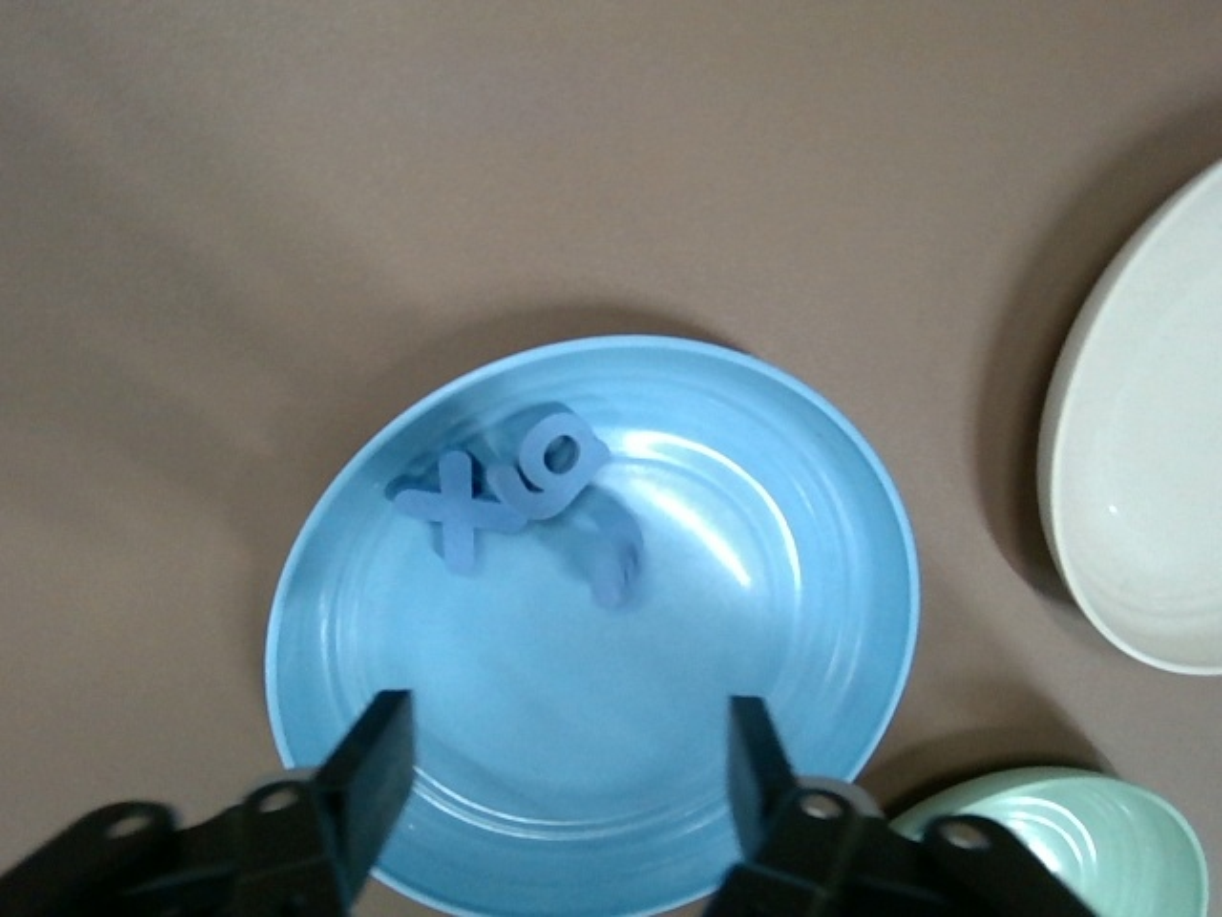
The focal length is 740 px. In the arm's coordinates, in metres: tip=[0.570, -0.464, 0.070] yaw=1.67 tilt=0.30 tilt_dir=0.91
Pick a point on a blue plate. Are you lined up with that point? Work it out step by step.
Blue plate: pixel (745, 516)
Going straight down, the gripper lands at: (533, 603)
Gap right in the picture ≈ 0.069 m
Gap up in the picture ≈ 0.023 m
Picture right, in the arm's axes = (cos(yaw), sin(yaw)) = (cos(1.67), sin(1.67)) = (-0.099, 0.995)
Picture up, in the arm's axes = (-sin(yaw), cos(yaw)) = (-0.995, -0.099)
Move = gap right × picture right + gap up × picture up = 0.069 × (-0.099, 0.995) + 0.023 × (-0.995, -0.099) = (-0.030, 0.066) m
New position = tip + move = (0.570, -0.464) + (-0.030, 0.066) = (0.540, -0.398) m
Distance to move = √((-0.030)² + 0.066²) = 0.072 m
Lined up (within 0.02 m)? 0.072 ≥ 0.02, so no
